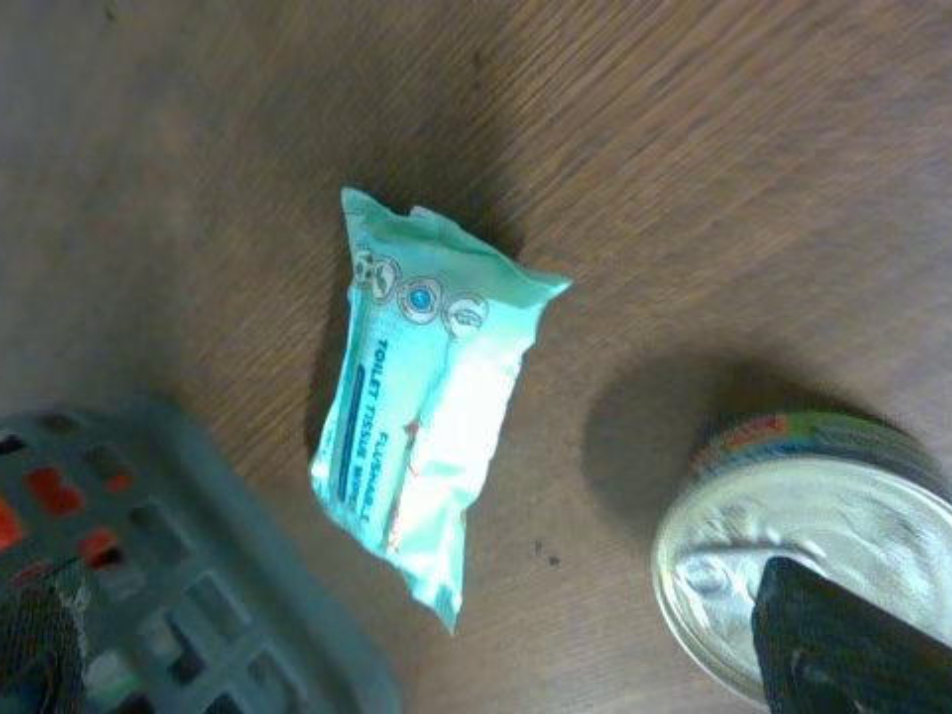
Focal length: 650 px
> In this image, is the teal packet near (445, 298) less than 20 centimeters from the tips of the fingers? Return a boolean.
True
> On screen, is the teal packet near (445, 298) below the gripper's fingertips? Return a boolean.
False.
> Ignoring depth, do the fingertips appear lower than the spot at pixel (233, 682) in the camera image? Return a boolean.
False.
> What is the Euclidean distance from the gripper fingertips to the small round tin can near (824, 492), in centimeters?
10.5 centimeters.
